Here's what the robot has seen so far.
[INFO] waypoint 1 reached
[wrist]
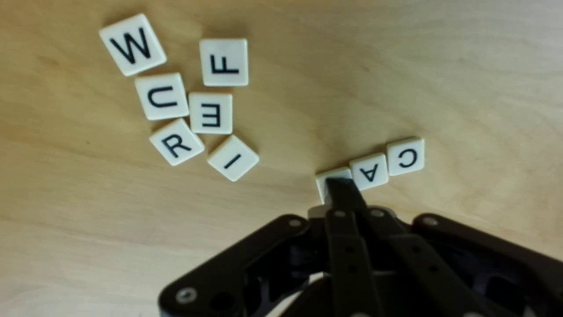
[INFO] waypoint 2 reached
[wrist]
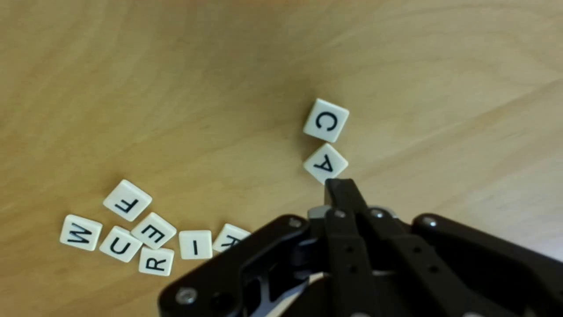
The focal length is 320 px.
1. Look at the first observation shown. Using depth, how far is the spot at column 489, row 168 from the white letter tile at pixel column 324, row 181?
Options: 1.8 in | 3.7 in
3.7 in
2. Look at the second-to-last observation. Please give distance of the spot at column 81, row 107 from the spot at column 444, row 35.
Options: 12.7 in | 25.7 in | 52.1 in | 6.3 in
6.3 in
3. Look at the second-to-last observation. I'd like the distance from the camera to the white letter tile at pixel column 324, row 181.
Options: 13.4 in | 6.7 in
6.7 in
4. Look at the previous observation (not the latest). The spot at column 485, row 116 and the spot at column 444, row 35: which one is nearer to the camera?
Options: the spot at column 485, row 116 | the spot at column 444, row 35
the spot at column 444, row 35
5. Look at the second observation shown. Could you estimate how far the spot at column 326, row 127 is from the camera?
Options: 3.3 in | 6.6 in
6.6 in
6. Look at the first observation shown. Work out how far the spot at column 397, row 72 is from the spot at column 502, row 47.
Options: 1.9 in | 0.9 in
1.9 in
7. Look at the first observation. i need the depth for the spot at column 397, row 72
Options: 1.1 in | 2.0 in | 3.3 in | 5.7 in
5.7 in
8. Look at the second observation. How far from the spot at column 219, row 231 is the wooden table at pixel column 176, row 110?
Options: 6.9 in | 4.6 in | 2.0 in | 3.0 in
3.0 in
